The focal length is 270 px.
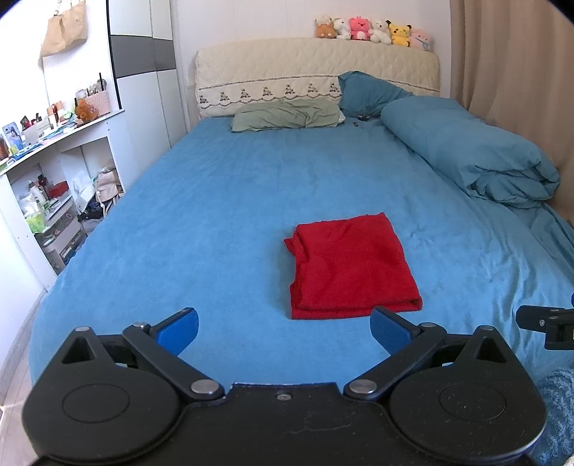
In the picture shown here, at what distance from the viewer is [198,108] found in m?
1.658

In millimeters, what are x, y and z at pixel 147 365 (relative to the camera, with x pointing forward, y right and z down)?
(71, -43, 37)

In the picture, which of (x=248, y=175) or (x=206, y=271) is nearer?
(x=206, y=271)

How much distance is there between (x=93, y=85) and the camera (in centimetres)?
81.0

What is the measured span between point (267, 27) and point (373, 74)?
820 millimetres

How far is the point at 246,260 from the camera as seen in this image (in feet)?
1.738

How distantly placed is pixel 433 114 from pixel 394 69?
863mm

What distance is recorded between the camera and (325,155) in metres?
1.006

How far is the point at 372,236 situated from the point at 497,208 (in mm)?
487

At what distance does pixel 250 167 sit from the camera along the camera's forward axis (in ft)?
3.096

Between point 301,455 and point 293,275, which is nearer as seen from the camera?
point 301,455

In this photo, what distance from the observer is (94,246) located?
22.44 inches

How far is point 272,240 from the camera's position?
1.895 feet

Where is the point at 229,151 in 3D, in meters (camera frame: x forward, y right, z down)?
(1.118, -0.248, -0.438)

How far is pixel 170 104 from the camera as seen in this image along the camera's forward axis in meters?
1.528

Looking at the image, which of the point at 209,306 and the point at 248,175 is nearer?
the point at 209,306

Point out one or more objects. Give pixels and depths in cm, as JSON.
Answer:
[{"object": "blue pillow", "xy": [367, 93], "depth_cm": 144.1}, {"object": "red cloth", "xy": [353, 267], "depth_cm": 47.7}, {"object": "green pillow", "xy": [287, 114], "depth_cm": 136.8}, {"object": "rolled blue duvet", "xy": [470, 153], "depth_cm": 65.4}, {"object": "cream headboard", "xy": [316, 68], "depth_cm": 149.6}, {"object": "blue bed", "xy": [201, 222], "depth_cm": 65.9}]

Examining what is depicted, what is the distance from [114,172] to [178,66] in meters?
1.153
